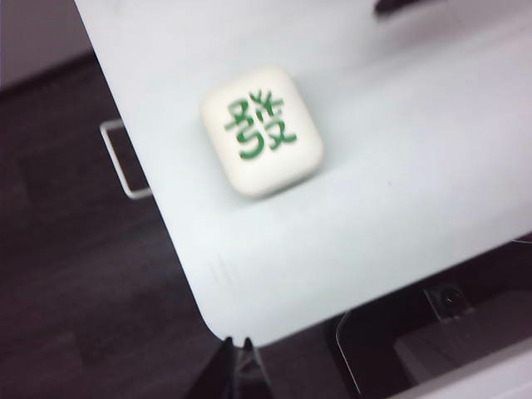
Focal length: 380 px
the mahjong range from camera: 11.9 inches
